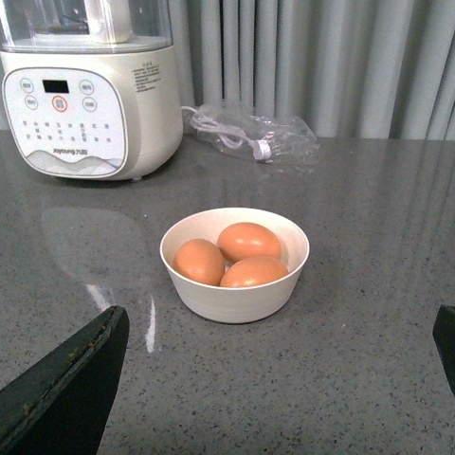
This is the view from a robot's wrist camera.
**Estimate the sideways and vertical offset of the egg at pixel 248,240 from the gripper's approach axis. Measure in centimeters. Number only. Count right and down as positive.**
[-0.4, 9.9]

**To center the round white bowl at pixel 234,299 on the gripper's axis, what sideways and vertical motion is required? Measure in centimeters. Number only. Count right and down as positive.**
[-1.5, 10.2]

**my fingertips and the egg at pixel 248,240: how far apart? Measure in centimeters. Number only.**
22.5

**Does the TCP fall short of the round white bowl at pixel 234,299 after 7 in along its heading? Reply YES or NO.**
NO

